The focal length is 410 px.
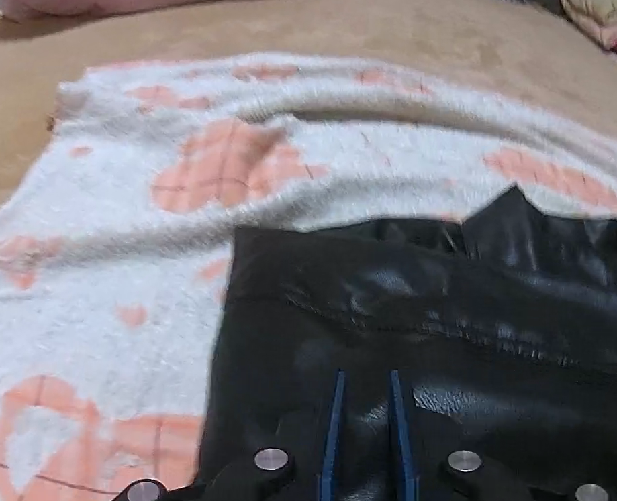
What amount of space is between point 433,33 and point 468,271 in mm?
663

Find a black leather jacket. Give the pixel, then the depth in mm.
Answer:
(534, 364), 158 mm

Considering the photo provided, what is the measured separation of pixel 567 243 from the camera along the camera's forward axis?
0.285 meters

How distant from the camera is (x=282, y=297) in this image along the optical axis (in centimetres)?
19.0

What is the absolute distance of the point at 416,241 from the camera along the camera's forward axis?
250 mm

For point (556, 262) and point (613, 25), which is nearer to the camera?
point (556, 262)

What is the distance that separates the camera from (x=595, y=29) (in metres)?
1.101

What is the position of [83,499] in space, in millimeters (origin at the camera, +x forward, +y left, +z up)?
(146, 111, -111)

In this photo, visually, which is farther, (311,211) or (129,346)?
(311,211)

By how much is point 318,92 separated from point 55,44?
1.760 ft

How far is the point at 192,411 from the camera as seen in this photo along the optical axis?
0.603 ft

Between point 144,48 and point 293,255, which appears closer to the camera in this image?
point 293,255

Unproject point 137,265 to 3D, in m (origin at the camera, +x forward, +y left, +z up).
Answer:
(0.239, 0.106, -0.007)

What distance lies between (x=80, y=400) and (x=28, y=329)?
6.1 centimetres

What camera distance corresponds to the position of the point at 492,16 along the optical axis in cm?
92.7

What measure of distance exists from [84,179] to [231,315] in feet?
0.651

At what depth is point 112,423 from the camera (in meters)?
0.174

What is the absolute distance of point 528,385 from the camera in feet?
0.488
